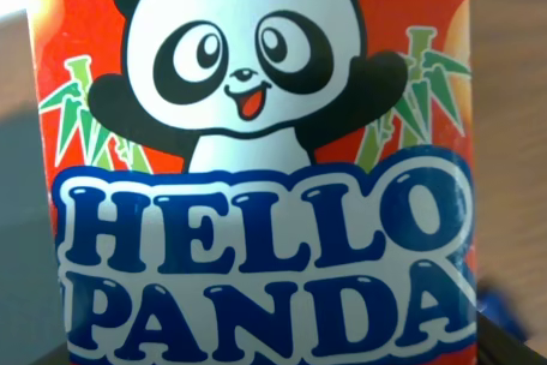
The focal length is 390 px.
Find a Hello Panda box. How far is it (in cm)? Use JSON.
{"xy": [254, 106], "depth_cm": 5.7}
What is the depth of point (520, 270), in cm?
23.5
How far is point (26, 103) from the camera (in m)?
0.285
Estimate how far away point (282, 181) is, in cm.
5.7
